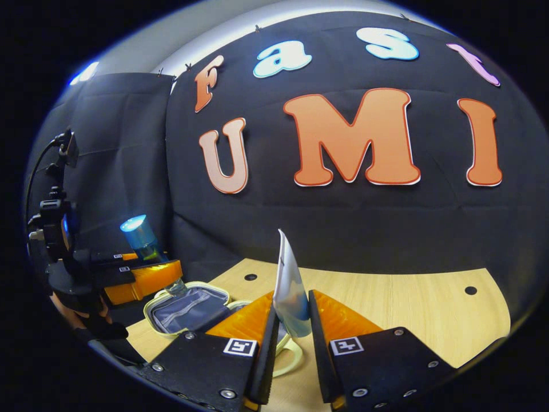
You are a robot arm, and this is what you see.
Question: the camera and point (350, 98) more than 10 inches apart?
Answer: Yep.

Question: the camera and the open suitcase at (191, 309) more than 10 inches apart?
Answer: Yep.

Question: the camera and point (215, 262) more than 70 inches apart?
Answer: Nope.

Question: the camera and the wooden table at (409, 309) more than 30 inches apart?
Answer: Nope.

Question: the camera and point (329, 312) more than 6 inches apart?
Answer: Nope.

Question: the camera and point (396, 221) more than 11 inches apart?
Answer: Yep.

